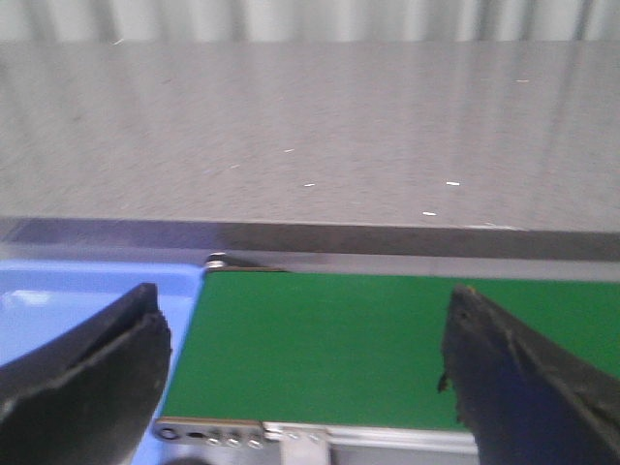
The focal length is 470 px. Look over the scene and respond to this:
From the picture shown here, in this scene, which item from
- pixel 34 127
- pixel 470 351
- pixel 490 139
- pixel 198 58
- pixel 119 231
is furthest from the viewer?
pixel 198 58

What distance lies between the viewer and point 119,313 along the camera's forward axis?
89 mm

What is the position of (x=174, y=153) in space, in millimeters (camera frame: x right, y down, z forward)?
(-171, -72, 600)

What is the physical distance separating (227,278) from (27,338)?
0.214 m

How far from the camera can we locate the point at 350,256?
495 mm

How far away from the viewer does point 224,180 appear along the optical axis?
544 millimetres

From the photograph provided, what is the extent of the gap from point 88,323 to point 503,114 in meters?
0.689

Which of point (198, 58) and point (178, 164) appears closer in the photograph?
point (178, 164)

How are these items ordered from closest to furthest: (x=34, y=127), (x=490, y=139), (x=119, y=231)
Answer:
(x=119, y=231) < (x=490, y=139) < (x=34, y=127)

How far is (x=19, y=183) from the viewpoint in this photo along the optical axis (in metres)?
0.545

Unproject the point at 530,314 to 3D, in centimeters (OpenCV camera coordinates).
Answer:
(18.5, 8.7, 40.3)

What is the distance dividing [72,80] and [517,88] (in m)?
0.740

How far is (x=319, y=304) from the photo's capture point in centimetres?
41.8

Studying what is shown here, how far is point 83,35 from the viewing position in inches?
40.15

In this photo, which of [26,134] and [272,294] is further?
[26,134]

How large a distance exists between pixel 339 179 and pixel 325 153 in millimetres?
65

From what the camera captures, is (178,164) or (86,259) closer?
(86,259)

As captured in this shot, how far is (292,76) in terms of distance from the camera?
0.826 m

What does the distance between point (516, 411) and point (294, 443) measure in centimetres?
28.7

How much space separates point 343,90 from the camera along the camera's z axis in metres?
0.766

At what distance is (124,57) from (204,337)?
0.719 meters

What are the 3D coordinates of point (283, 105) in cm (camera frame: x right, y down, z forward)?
(-4.2, -16.1, 72.2)

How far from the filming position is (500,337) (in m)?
0.087
